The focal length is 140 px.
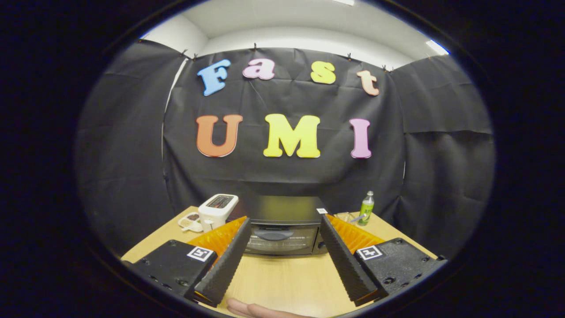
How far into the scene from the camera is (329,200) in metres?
0.87

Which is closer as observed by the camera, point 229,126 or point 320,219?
point 320,219

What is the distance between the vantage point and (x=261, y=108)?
2.920ft

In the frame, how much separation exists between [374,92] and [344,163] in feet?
2.60

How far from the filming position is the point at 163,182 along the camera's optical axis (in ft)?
2.44

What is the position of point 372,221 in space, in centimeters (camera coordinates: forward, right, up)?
(61.4, 46.2, -34.6)

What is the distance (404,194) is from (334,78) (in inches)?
47.12

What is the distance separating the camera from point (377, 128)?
89.3cm

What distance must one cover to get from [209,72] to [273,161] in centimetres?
103.7

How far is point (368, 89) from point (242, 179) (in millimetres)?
1275

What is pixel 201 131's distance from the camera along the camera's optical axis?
0.83 metres

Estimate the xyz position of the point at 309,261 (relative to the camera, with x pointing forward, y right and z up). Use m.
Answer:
(0.388, 0.082, -0.384)

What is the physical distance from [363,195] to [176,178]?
1.30 metres

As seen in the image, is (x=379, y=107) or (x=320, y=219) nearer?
(x=320, y=219)

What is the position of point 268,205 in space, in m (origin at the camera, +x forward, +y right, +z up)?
(0.475, -0.059, -0.160)

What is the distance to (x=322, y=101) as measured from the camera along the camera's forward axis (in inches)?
36.06

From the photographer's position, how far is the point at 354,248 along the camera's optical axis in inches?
2.96

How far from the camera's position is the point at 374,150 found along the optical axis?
0.89 metres

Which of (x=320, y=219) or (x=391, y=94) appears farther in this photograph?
(x=391, y=94)

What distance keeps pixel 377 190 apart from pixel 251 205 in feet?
2.92

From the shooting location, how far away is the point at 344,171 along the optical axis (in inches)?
34.13
